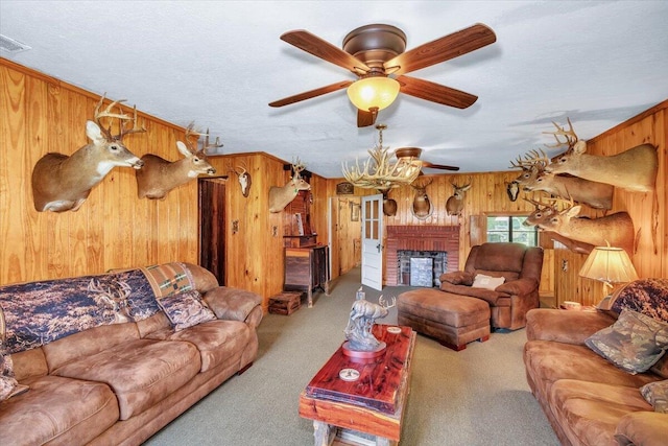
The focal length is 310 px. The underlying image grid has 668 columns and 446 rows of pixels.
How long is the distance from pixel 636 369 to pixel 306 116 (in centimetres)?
309

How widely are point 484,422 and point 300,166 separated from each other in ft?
12.6

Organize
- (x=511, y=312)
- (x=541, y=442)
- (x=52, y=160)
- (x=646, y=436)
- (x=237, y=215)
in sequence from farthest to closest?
(x=237, y=215) > (x=511, y=312) > (x=52, y=160) > (x=541, y=442) > (x=646, y=436)

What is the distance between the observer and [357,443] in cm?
181

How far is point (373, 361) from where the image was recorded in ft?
6.91

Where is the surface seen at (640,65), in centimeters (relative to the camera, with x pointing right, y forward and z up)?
(204, 209, 105)

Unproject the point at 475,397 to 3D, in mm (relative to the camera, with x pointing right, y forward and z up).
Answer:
(1129, 2514, -1391)

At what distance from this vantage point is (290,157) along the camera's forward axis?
16.4 feet

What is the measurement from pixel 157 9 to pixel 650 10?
2.43m

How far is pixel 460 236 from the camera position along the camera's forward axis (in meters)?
6.50

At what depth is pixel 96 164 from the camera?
2.37 m

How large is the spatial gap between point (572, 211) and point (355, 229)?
6.92m

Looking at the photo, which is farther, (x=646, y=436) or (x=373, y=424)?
(x=373, y=424)

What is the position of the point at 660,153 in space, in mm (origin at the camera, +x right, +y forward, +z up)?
(2775, 2680, 595)

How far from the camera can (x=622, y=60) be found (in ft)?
6.65

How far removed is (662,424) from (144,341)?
2866mm

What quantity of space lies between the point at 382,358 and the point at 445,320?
1.61 metres

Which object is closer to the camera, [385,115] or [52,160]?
[52,160]

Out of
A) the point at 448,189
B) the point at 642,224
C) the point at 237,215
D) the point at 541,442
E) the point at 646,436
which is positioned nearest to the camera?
the point at 646,436

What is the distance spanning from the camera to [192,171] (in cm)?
307

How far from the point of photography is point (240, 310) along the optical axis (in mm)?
2875

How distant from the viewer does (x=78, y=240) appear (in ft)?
8.39

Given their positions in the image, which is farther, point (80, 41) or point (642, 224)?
point (642, 224)
